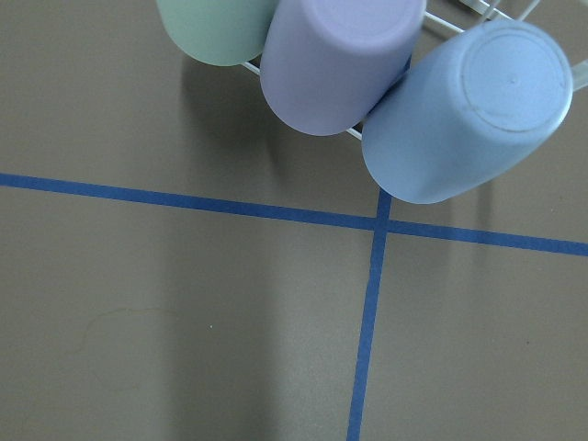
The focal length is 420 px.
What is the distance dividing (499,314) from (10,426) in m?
0.414

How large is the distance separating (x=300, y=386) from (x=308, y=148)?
0.624ft

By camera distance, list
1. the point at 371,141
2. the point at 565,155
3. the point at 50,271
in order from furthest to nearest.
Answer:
the point at 50,271 → the point at 565,155 → the point at 371,141

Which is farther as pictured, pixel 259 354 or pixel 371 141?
pixel 259 354

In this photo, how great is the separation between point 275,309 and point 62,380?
0.621ft

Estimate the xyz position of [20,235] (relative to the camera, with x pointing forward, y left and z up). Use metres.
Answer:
(0.347, 0.224, -0.014)

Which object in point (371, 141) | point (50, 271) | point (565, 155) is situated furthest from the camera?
point (50, 271)

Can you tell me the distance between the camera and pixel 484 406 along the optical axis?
33.4 centimetres

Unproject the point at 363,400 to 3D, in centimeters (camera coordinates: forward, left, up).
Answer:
(33.9, -5.5, -14.5)

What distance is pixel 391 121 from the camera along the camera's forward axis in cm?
21.9

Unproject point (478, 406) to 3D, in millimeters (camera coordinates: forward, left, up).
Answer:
(335, -146, -148)

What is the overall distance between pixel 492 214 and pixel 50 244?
0.354 m

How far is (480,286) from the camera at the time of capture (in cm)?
32.9

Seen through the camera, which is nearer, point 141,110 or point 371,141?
point 371,141

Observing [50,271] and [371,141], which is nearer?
[371,141]

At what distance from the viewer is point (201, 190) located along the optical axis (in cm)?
33.7

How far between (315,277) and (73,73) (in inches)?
9.93

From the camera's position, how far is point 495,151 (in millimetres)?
175

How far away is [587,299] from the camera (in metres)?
0.326

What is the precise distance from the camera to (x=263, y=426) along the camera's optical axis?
345 millimetres

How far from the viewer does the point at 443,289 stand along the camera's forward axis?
331 millimetres

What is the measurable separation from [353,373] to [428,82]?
0.240 meters

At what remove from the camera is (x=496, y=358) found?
332 millimetres
